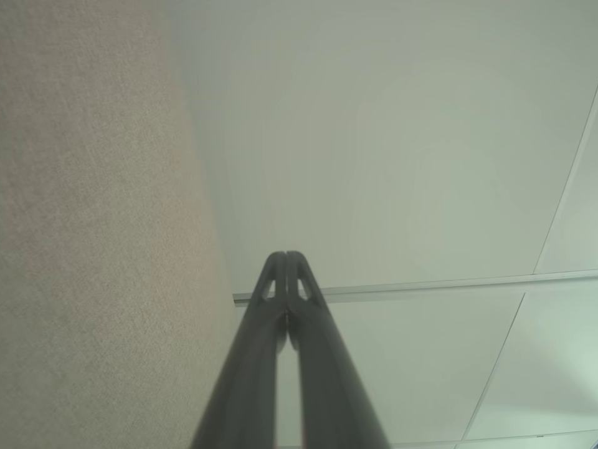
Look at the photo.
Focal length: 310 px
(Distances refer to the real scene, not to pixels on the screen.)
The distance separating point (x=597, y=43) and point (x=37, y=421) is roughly 934mm.
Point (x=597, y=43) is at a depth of 570mm.
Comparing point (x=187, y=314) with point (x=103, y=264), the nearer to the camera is point (x=103, y=264).
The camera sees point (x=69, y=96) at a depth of 188mm.
